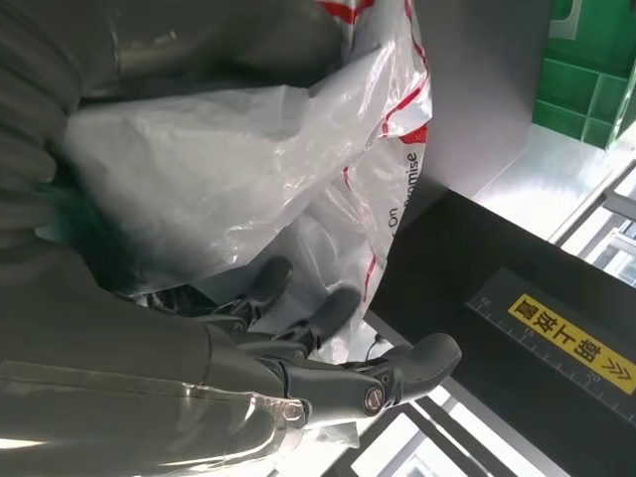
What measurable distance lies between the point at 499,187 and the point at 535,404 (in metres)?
0.27

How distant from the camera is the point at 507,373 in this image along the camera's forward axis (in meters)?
0.28

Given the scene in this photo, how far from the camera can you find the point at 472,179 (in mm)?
415

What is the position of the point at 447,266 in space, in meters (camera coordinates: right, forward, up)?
(0.108, 0.349, -0.024)

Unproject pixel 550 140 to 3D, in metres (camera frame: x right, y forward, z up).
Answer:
(0.283, 0.501, 0.119)

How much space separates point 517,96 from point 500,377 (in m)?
0.27

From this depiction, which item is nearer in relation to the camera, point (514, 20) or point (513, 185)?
point (514, 20)

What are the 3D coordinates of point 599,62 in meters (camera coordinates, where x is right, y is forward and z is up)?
(0.252, 0.364, 0.158)

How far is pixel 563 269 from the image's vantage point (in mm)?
320

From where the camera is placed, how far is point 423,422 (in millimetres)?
3129

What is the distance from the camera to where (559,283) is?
31.3 centimetres

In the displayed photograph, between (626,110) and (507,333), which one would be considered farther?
(626,110)

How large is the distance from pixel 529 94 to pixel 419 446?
3134 millimetres

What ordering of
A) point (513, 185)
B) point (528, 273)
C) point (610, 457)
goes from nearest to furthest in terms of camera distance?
point (610, 457)
point (528, 273)
point (513, 185)

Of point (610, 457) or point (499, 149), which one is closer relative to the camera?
point (610, 457)

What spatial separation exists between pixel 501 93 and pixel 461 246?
0.476 feet

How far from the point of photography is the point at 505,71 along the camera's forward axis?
36.2cm

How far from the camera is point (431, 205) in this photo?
38.9 cm

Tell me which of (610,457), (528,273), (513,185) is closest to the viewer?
(610,457)

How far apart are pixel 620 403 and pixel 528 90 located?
0.958 ft

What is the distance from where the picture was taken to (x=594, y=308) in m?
0.29

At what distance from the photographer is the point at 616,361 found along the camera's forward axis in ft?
0.88

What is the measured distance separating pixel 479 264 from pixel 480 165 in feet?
0.39
